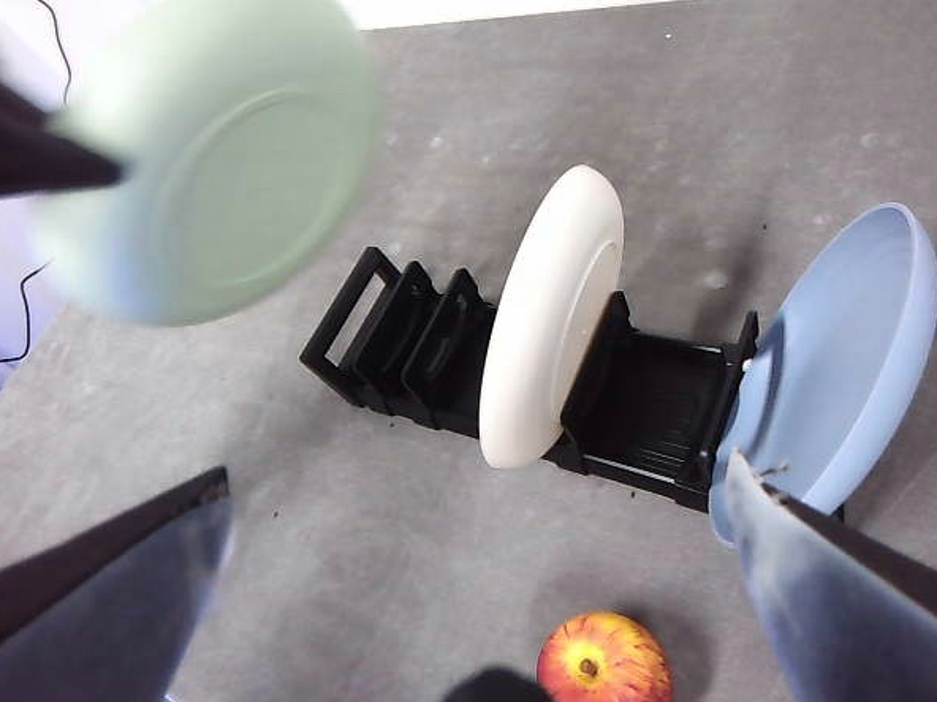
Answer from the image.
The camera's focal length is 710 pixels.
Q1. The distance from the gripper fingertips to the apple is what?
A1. Approximately 11.6 in

